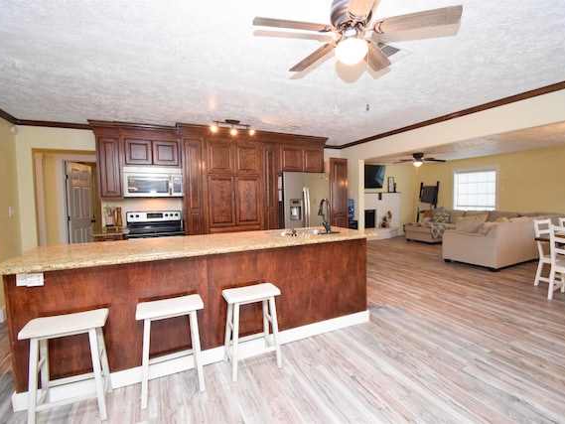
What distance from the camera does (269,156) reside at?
191 inches

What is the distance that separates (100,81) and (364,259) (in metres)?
3.17

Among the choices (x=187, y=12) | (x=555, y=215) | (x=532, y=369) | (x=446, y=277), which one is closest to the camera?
(x=187, y=12)

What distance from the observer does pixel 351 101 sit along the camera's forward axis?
10.6ft

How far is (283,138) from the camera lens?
16.1 ft

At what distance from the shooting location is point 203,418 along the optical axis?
1731mm

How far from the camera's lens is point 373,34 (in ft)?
5.44

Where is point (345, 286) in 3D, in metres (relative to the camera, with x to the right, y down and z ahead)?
(0.67, 0.78, 2.87)

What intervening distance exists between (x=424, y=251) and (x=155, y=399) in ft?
20.5

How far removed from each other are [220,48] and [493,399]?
3.11m

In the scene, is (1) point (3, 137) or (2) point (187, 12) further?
(1) point (3, 137)

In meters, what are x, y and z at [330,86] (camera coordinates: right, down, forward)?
(0.50, -1.29, 2.80)

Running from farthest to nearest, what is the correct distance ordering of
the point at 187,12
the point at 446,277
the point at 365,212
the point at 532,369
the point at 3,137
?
the point at 365,212
the point at 446,277
the point at 3,137
the point at 532,369
the point at 187,12

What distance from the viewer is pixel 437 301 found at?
3.40 m

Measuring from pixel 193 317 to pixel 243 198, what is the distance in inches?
114

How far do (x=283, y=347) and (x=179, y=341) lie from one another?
0.91 metres

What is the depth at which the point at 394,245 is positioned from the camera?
288 inches

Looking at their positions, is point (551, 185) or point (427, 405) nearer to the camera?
point (427, 405)

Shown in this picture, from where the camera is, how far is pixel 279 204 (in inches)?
192

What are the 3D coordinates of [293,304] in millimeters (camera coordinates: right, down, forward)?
(111, 886, 2631)

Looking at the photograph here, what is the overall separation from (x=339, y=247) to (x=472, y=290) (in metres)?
2.39

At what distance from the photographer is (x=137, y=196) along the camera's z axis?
4.20 meters

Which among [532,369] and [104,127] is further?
[104,127]
